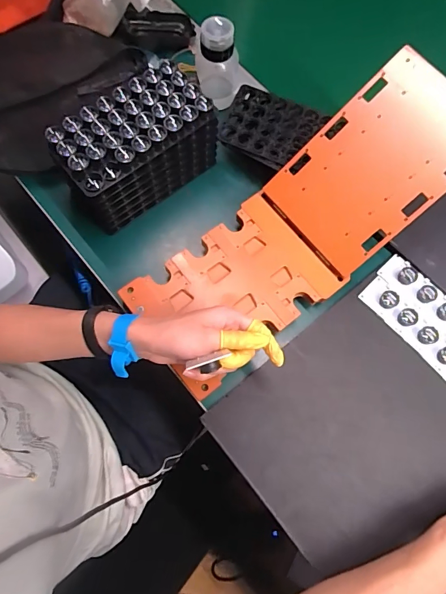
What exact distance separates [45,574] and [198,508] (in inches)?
27.31

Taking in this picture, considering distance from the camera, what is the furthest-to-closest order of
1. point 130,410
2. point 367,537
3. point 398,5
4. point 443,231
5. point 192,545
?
point 192,545
point 398,5
point 130,410
point 443,231
point 367,537

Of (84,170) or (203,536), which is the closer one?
(84,170)

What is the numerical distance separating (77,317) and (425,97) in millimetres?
472

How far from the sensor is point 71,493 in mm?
417

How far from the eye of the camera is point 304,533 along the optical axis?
0.439 meters

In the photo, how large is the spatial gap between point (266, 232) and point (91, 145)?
0.238m

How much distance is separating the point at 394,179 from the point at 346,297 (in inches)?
6.23

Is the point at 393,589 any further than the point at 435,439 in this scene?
No

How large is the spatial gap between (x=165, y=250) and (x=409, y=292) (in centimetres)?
33.6

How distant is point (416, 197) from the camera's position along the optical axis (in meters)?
0.466

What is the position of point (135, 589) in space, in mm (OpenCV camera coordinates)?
(-183, 614, 831)

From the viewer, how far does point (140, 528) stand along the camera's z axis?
906 millimetres

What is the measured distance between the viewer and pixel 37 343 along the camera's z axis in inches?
17.74

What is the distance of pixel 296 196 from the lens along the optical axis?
1.686ft

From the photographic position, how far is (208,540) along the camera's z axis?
912 mm

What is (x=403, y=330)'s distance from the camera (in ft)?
1.705

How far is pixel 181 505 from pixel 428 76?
94.7 centimetres

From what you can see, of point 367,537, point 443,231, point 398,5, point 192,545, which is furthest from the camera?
point 192,545

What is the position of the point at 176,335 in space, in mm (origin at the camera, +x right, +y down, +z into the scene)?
(-46, 38, 398)

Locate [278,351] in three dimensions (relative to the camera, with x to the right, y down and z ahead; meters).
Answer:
(0.059, 0.058, 0.418)

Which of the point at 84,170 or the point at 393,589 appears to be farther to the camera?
the point at 84,170

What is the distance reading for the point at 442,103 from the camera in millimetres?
457
